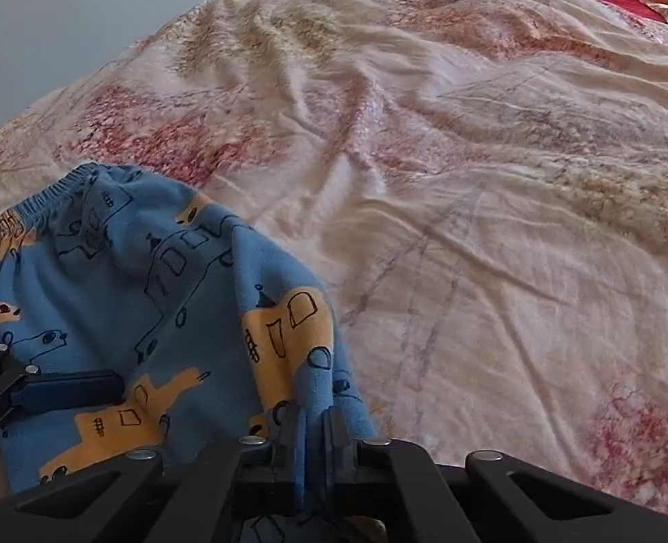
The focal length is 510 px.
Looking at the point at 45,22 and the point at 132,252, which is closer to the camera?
the point at 132,252

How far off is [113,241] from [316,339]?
6.77 inches

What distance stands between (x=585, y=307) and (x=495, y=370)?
0.184 ft

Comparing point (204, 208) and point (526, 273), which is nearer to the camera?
point (526, 273)

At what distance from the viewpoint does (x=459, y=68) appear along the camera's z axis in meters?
0.429

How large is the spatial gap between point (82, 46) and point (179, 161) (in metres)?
1.163

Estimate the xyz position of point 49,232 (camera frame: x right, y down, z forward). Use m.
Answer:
(-0.193, -0.029, 0.309)

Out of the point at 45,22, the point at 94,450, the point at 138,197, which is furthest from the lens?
the point at 45,22

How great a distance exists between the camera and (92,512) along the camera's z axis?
6.3 cm

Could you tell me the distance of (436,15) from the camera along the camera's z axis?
19.89 inches

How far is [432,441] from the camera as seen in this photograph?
0.582 feet

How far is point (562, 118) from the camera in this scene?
1.103ft

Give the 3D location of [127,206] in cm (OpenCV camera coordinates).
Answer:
(-12.5, -4.0, 29.0)

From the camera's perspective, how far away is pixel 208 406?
7.35 inches

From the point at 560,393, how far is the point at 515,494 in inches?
4.83

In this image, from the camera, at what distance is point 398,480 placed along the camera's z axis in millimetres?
81

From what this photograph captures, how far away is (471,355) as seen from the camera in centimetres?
20.2

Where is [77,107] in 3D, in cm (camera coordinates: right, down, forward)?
(-28.3, -18.7, 49.6)

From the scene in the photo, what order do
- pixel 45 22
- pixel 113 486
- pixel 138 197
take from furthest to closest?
pixel 45 22 > pixel 138 197 > pixel 113 486

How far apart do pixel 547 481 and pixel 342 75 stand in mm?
404

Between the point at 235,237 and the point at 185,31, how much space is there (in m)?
0.483

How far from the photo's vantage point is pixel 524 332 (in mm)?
204
